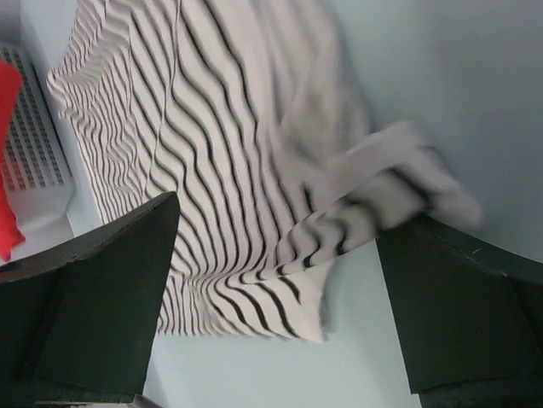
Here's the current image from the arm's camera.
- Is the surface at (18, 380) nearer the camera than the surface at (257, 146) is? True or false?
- true
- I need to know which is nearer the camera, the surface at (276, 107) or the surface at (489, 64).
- The surface at (489, 64) is closer to the camera.
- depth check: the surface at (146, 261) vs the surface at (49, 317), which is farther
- The surface at (146, 261) sits farther back.
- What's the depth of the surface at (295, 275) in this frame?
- Approximately 186 millimeters.
